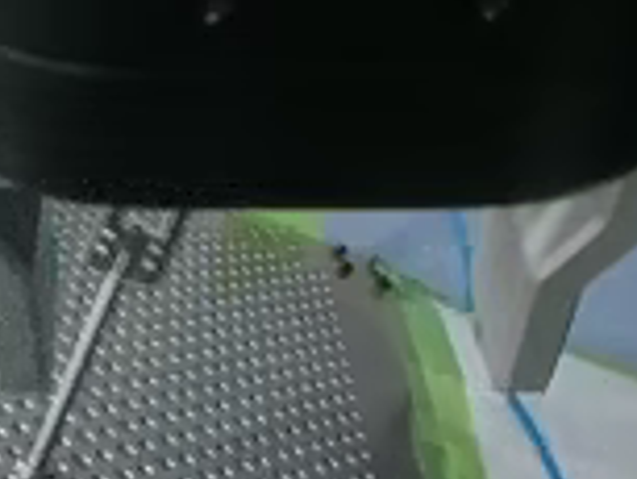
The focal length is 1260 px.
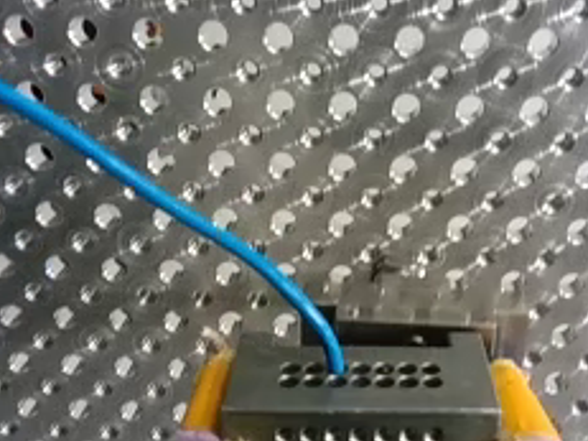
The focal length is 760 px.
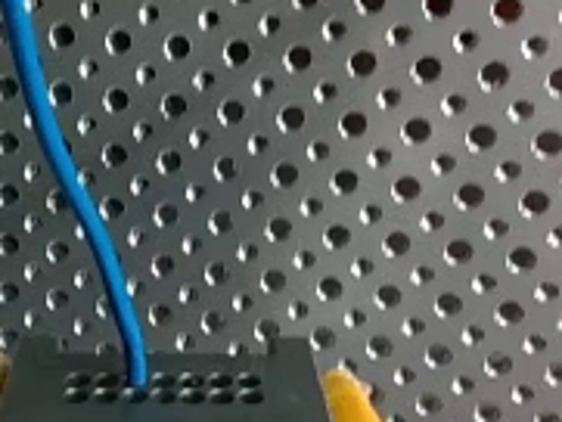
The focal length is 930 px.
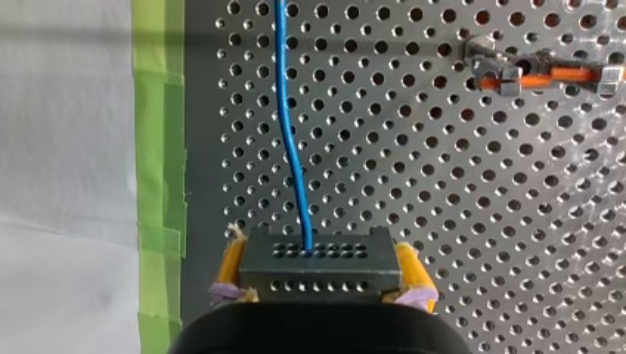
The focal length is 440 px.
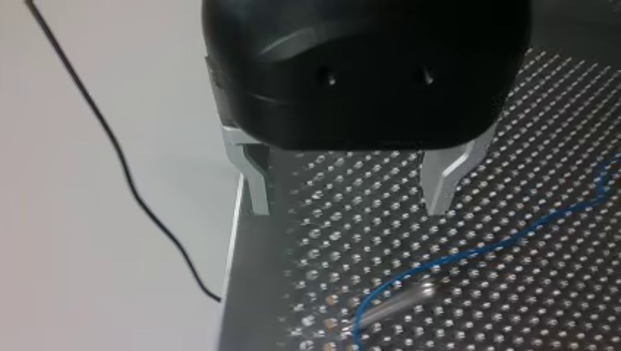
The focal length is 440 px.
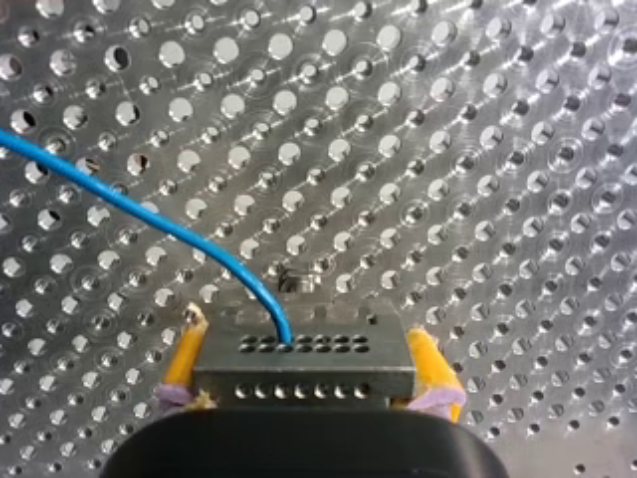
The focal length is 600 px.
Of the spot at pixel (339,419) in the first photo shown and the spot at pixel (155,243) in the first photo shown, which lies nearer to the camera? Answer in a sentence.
Weighing the spot at pixel (339,419) in the first photo shown against the spot at pixel (155,243) in the first photo shown for camera distance, the nearer is the spot at pixel (155,243) in the first photo shown.
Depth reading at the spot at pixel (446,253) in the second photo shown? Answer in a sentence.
The distance from the camera to the spot at pixel (446,253) in the second photo shown is 26.1 cm.
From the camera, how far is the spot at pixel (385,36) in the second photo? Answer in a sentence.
The distance between the lens and the spot at pixel (385,36) in the second photo is 23.7 cm.
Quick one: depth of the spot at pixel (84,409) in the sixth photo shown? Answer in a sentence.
The spot at pixel (84,409) in the sixth photo shown lies at roughly 28.3 cm from the camera.
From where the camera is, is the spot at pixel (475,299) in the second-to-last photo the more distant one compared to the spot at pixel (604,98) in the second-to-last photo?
no
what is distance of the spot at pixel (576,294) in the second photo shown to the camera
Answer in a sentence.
The spot at pixel (576,294) in the second photo shown sits 26.0 cm from the camera.
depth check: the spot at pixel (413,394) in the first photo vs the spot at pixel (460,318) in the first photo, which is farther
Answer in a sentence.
Measured from the camera, the farther of the spot at pixel (413,394) in the first photo and the spot at pixel (460,318) in the first photo is the spot at pixel (460,318) in the first photo.
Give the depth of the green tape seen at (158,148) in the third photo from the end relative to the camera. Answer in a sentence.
The depth of the green tape seen at (158,148) in the third photo from the end is 35.0 cm.
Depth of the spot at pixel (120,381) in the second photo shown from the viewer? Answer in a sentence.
The estimated depth of the spot at pixel (120,381) in the second photo shown from the camera is 29.5 cm.
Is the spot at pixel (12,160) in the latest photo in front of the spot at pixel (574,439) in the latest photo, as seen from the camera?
yes
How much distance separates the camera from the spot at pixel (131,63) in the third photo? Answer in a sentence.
The range from the camera to the spot at pixel (131,63) in the third photo is 31.4 cm.
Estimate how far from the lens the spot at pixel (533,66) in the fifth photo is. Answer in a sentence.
The spot at pixel (533,66) in the fifth photo has a depth from the camera of 57.6 cm.
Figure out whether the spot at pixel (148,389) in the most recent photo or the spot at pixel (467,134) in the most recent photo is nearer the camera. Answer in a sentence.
Between the spot at pixel (148,389) in the most recent photo and the spot at pixel (467,134) in the most recent photo, the nearer to the camera turns out to be the spot at pixel (467,134) in the most recent photo.
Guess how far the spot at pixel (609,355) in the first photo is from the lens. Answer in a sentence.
The camera depth at the spot at pixel (609,355) in the first photo is 107.5 cm.
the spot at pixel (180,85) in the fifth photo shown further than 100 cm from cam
no
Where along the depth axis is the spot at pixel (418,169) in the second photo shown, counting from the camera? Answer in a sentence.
The distance between the lens and the spot at pixel (418,169) in the second photo shown is 25.1 cm.
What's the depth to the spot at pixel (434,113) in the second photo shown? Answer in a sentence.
The camera is separated from the spot at pixel (434,113) in the second photo shown by 24.3 cm.
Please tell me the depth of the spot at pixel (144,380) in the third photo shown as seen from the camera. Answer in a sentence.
The spot at pixel (144,380) in the third photo shown lies at roughly 12.6 cm from the camera.
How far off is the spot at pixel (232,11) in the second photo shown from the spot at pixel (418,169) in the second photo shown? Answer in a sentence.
The vector from the spot at pixel (418,169) in the second photo shown to the spot at pixel (232,11) in the second photo shown has a length of 7.6 cm.
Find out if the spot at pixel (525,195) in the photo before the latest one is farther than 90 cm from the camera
no
